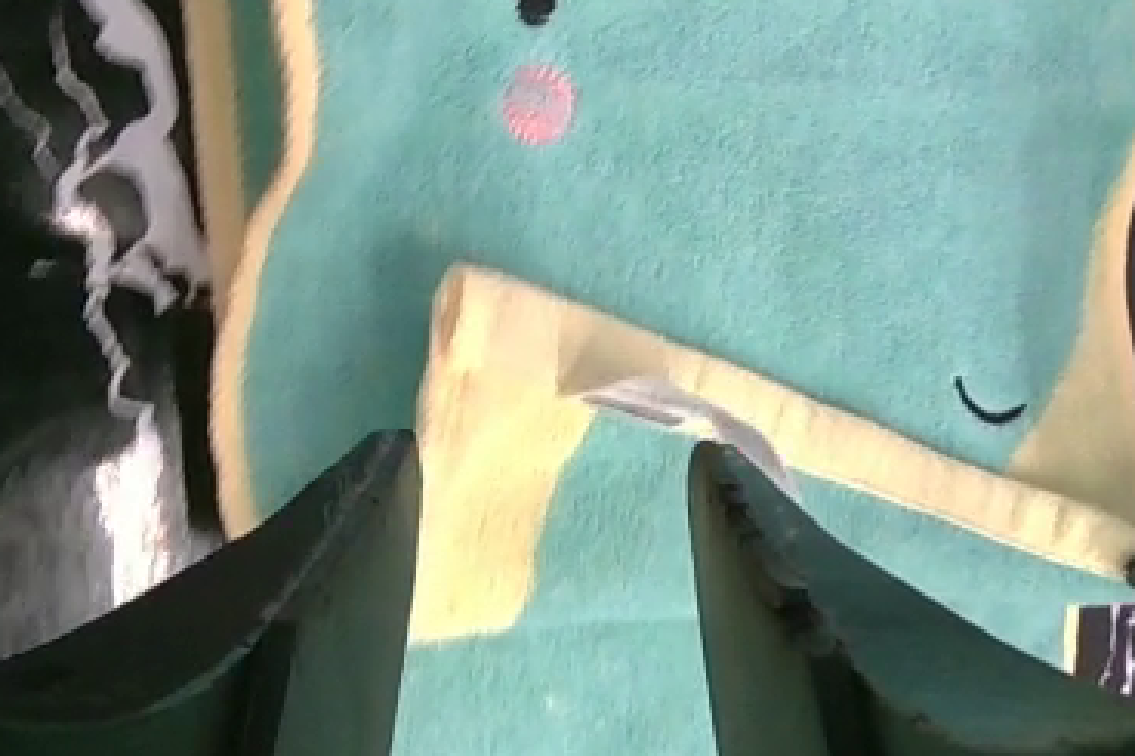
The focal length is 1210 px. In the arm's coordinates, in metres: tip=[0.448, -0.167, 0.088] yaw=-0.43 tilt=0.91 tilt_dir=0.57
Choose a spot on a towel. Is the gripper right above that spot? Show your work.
Towel: pixel (794, 81)
Where the gripper would land: (334, 385)
Error right in the image ~ 0.101 m
Error up in the image ~ 0.054 m
Image right, in the arm's axes = (cos(yaw), sin(yaw)) = (cos(-0.43), sin(-0.43)) = (0.909, -0.417)
Image up, in the arm's axes = (-sin(yaw), cos(yaw)) = (0.417, 0.909)
Move = error right * image right + error up * image up = 0.101 * (0.909, -0.417) + 0.054 * (0.417, 0.909) = (0.114, 0.007) m
New position = tip + move = (0.448, -0.167) + (0.114, 0.007) = (0.562, -0.160) m
Distance to move = sqrt(0.114**2 + 0.007**2) = 0.114 m
Lined up (within 0.02 m)? 0.114 >= 0.02, so no
